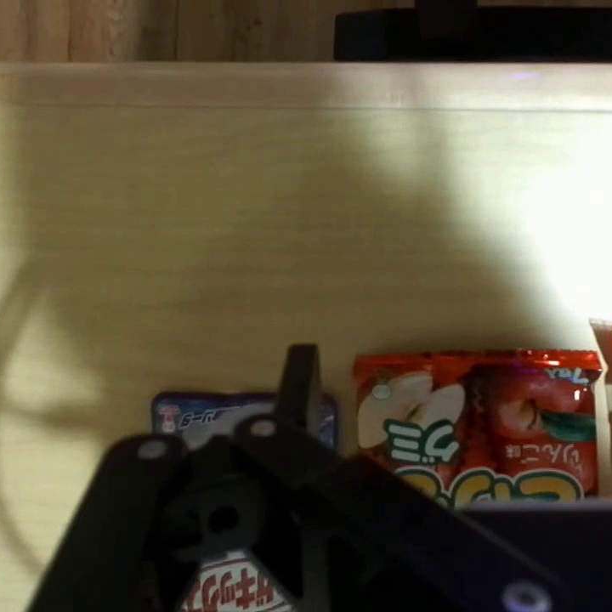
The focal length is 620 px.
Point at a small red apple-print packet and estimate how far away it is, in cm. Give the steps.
Position in the image: (476, 419)
Opposite edges: (358, 433), (595, 425)
Span in the image = sqrt((595 - 358)^2 + (433 - 425)^2) = 237 px
True span ≈ 9.4 cm
Distance from the camera = focal length * true span / span in the image = 620 * 9.4 / 237 = 24.6 cm
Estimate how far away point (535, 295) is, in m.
0.261
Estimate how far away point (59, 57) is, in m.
1.119
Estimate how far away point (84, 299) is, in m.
0.284
